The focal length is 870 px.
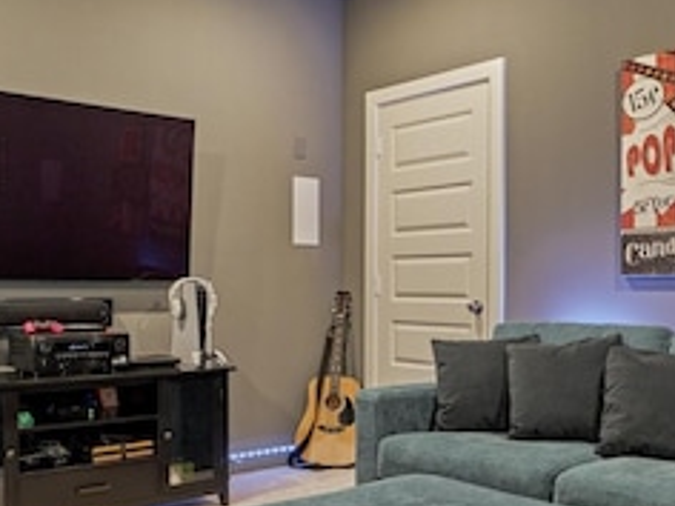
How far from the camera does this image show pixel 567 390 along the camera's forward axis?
3262mm

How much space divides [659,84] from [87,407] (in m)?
2.85

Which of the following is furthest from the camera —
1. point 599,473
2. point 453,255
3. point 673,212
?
point 453,255

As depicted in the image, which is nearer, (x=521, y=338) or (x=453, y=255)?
(x=521, y=338)

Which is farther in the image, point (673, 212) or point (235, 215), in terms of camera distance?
point (235, 215)

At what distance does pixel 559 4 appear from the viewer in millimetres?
4204

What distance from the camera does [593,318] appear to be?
396 centimetres

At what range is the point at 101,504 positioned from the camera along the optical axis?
146 inches

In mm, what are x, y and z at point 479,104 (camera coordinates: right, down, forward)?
(733, -758, 4557)

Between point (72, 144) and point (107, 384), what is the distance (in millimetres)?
1162

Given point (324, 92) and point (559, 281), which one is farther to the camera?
point (324, 92)

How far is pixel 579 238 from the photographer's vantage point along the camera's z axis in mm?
4056

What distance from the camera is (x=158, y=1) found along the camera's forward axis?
4.61m

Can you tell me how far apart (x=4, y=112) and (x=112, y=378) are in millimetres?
1280

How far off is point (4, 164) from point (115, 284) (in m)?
0.81

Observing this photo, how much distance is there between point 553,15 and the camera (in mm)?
4224

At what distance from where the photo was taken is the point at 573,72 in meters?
4.13

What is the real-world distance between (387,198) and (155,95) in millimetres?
1413

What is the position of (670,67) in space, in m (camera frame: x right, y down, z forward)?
(1.41, -0.77, 3.73)

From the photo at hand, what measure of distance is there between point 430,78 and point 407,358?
1.55 m

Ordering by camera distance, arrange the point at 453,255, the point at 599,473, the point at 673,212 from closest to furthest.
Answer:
1. the point at 599,473
2. the point at 673,212
3. the point at 453,255

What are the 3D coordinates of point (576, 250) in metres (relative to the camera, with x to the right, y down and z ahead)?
(1.11, 0.00, 4.06)

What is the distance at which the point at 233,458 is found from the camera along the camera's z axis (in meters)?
4.79
